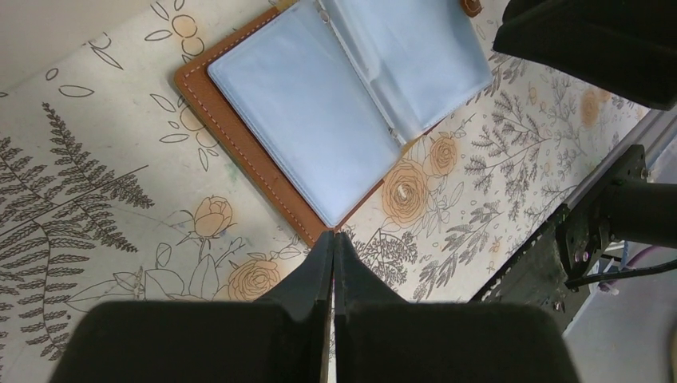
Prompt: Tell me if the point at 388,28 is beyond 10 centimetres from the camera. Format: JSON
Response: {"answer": true}

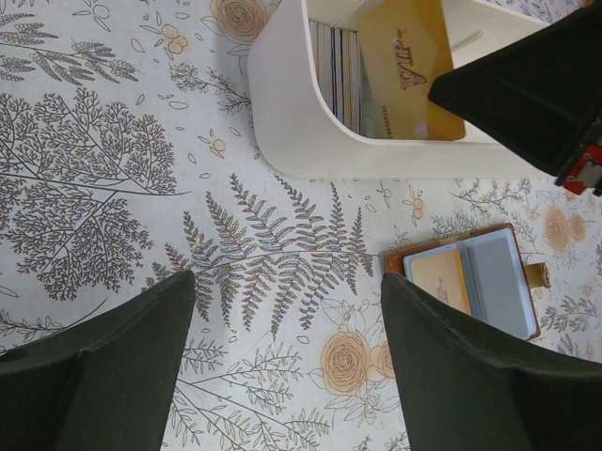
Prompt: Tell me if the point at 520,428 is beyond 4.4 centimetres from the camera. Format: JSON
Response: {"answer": true}

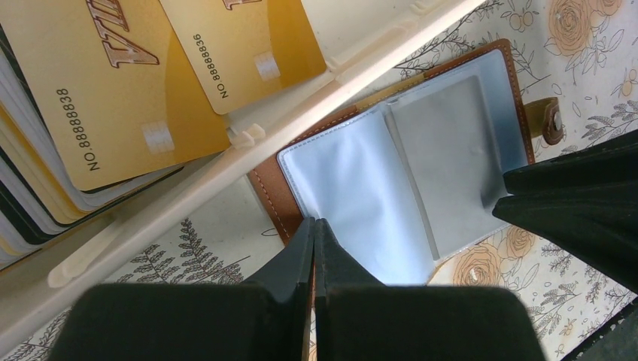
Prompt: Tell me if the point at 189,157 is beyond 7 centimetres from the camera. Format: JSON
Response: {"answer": true}

